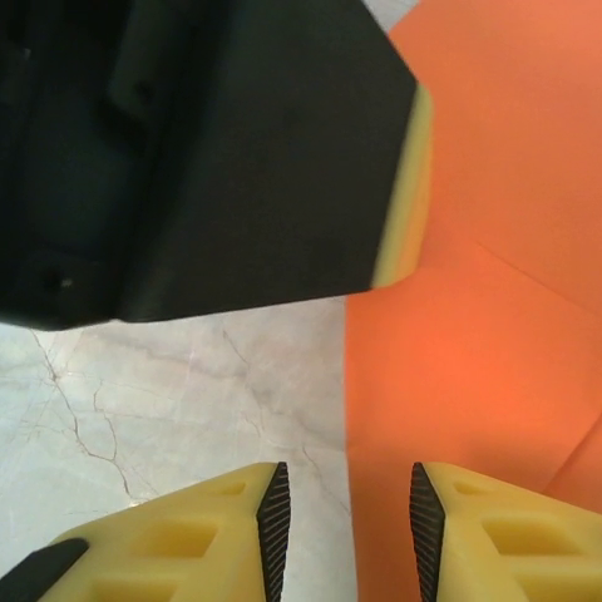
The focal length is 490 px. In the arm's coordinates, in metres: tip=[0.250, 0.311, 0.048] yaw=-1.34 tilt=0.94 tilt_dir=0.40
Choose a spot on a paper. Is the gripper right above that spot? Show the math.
Paper: pixel (556, 339)
Where the gripper would land: (383, 503)
Gap right in the picture ≈ 0.048 m
Gap up in the picture ≈ 0.038 m
Picture right, in the arm's axes = (cos(yaw), sin(yaw)) = (cos(-1.34), sin(-1.34)) = (0.229, -0.973)
Picture up, in the arm's axes = (-sin(yaw), cos(yaw)) = (0.973, 0.229)
Move = gap right * picture right + gap up * picture up = 0.048 * (0.229, -0.973) + 0.038 * (0.973, 0.229) = (0.048, -0.038) m
New position = tip + move = (0.250, 0.311) + (0.048, -0.038) = (0.298, 0.273) m
Distance to move = sqrt(0.048^2 + (-0.038)^2) = 0.061 m
Lined up (within 0.02 m)? 0.061 >= 0.02, so no
